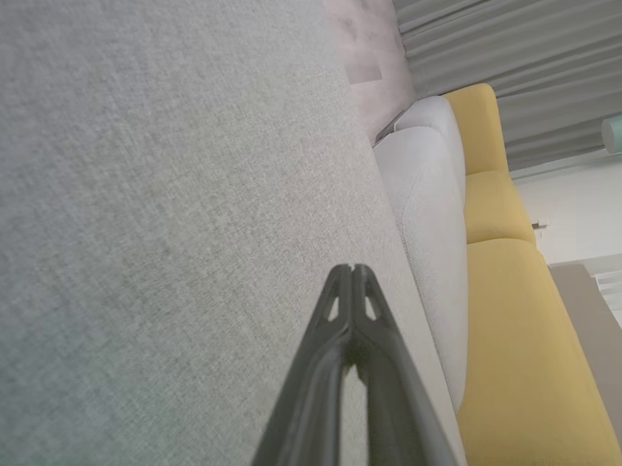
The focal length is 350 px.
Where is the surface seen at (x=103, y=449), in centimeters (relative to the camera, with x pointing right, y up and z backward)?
(-6.5, -6.9, -11.1)

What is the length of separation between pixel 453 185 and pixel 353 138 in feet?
3.53

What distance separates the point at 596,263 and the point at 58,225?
7.211ft

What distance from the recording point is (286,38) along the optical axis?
0.27m

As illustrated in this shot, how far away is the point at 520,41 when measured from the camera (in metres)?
2.91

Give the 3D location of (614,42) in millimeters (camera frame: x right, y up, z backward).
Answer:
(2538, 1618, -2631)

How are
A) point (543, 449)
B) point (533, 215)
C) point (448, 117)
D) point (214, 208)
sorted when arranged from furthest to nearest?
point (533, 215) > point (448, 117) > point (543, 449) > point (214, 208)

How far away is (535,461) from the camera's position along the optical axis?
0.67 meters

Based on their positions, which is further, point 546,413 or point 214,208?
point 546,413

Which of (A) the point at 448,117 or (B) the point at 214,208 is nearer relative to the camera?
(B) the point at 214,208

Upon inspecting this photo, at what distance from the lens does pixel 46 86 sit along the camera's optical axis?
118 millimetres

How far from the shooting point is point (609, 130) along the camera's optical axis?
252.5 centimetres

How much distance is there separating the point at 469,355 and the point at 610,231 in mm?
1512

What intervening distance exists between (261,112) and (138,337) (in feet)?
0.46

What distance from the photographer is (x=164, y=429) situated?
5.02 inches

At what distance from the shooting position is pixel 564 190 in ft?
8.23

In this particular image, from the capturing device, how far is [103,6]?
140 mm

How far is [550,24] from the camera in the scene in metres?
2.77

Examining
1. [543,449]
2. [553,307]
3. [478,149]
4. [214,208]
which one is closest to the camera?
[214,208]

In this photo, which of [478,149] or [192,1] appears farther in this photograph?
[478,149]

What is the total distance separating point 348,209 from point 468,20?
3583 millimetres

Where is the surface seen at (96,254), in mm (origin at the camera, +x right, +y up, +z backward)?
(-70, -7, -121)

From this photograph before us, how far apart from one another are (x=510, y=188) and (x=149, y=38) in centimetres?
243.2
